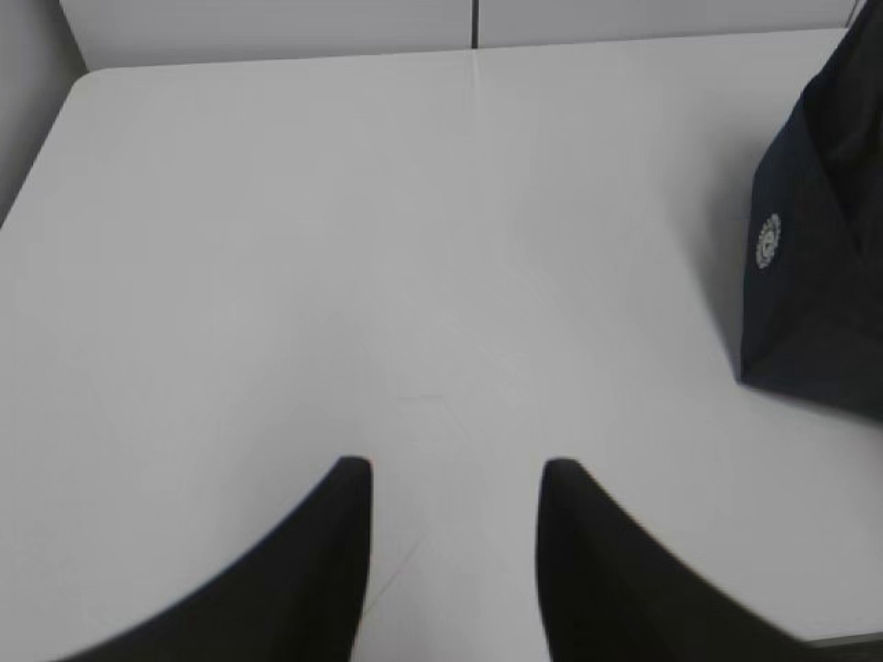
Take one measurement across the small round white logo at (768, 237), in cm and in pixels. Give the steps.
Actual size ≈ 3.4 cm
Edges: (760, 269), (775, 215)
Apparent size = sqrt((775 - 760)^2 + (269 - 215)^2) = 56 px
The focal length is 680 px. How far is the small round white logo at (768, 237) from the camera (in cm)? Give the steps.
Depth = focal length * actual size / apparent size = 680 * 3.4 / 56 = 41.3 cm
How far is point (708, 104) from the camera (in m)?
0.630
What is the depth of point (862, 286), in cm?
32.9
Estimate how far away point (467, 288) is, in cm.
47.2
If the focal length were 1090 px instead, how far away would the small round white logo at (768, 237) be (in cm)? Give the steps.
Depth = focal length * actual size / apparent size = 1090 * 3.4 / 56 = 66.2 cm
